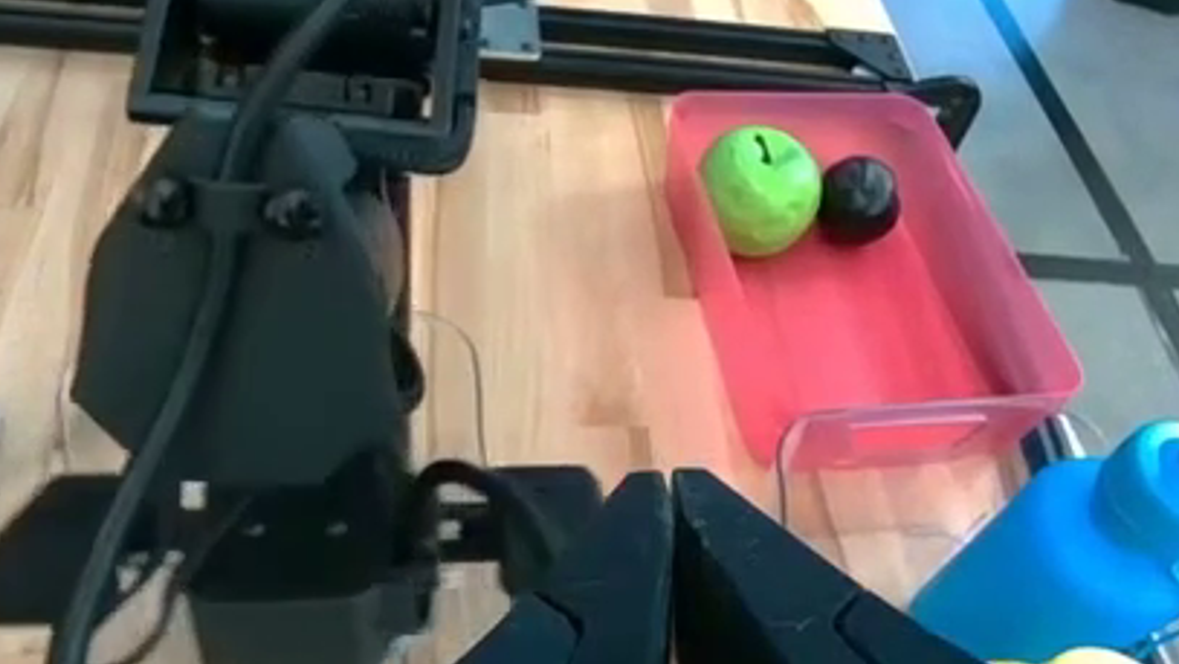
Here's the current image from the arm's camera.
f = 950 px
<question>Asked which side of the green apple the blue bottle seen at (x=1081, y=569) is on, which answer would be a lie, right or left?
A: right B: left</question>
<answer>B</answer>
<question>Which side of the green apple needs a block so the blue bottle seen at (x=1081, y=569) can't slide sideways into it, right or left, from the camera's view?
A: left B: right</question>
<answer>B</answer>
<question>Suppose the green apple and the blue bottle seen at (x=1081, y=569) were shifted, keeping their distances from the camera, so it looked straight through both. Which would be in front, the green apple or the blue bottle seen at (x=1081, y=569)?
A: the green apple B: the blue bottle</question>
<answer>B</answer>
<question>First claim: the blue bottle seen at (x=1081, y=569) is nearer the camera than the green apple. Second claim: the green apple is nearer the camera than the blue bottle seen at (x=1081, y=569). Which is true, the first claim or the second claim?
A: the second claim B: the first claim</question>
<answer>B</answer>
